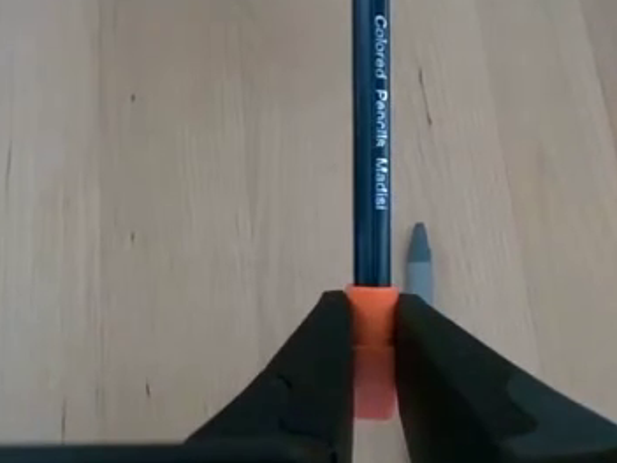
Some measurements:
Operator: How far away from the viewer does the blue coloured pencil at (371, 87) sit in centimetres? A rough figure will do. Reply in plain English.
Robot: Approximately 10 centimetres.
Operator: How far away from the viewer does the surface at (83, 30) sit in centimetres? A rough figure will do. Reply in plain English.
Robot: Approximately 19 centimetres.
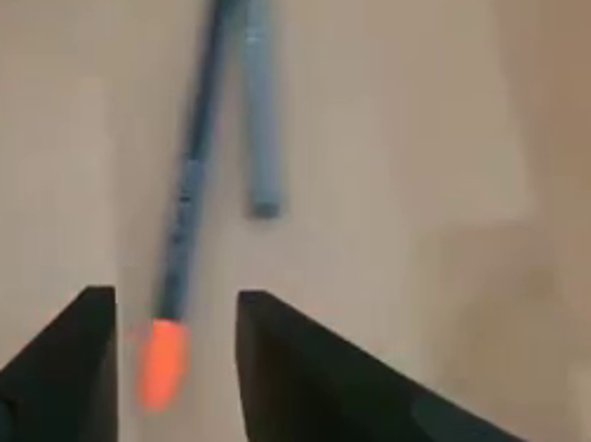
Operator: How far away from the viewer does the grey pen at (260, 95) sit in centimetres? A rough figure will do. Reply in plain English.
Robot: Approximately 24 centimetres.
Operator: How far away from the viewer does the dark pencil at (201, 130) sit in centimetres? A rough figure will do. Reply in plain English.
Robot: Approximately 23 centimetres.
